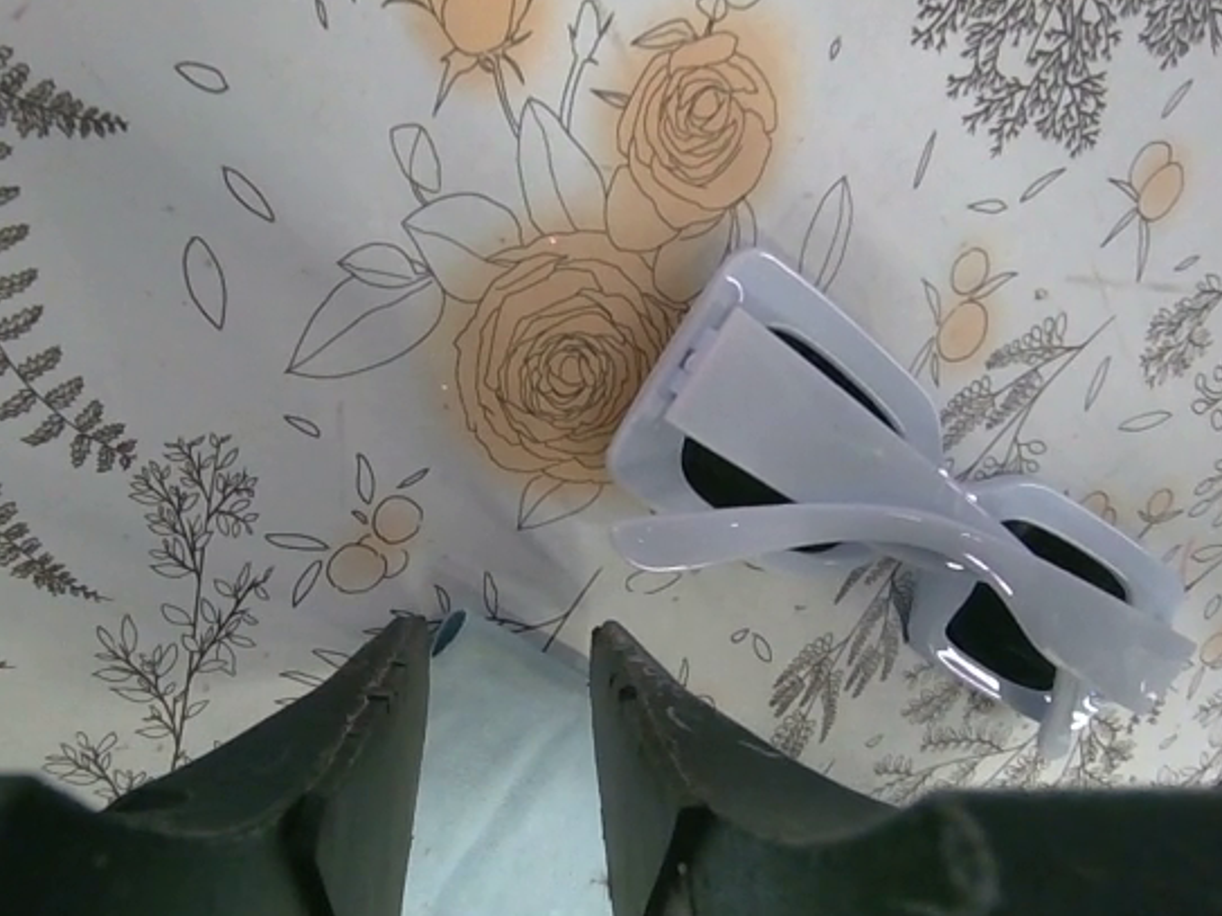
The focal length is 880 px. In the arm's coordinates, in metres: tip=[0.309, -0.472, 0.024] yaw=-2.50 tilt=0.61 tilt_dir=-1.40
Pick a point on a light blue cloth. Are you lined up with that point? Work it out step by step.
Light blue cloth: pixel (505, 896)
Going straight down, the gripper lands at: (493, 620)
Error right in the picture ≈ 0.003 m
Error up in the picture ≈ -0.065 m
Picture right, in the arm's axes = (cos(yaw), sin(yaw)) = (cos(-2.50), sin(-2.50)) = (-0.801, -0.598)
Picture up, in the arm's axes = (-sin(yaw), cos(yaw)) = (0.598, -0.801)
Move = error right × picture right + error up × picture up = 0.003 × (-0.801, -0.598) + (-0.065) × (0.598, -0.801) = (-0.041, 0.050) m
Goal = tip + move = (0.309, -0.472) + (-0.041, 0.050) = (0.268, -0.422) m
Distance to move = √((-0.041)² + 0.050²) = 0.065 m
Lined up (within 0.02 m)? 0.065 ≥ 0.02, so no
